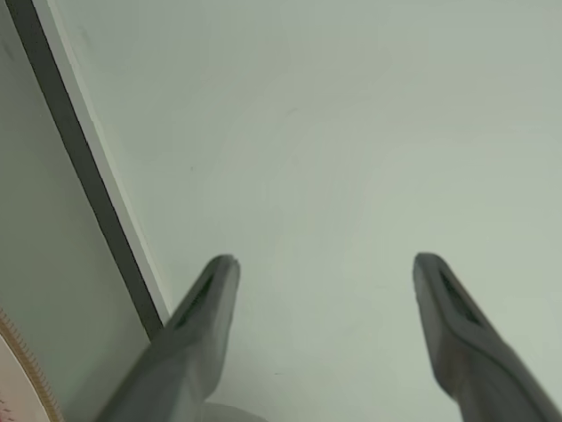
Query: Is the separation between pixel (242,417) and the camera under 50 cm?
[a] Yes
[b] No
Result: [b]
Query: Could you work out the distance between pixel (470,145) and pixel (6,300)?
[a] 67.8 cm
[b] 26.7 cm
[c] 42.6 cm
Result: [a]
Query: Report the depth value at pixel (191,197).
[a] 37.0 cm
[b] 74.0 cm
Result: [b]
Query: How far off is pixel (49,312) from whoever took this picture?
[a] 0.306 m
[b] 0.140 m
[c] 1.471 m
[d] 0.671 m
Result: [d]
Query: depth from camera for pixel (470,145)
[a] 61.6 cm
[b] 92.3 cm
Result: [a]
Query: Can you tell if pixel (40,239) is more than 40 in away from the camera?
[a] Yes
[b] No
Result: [b]
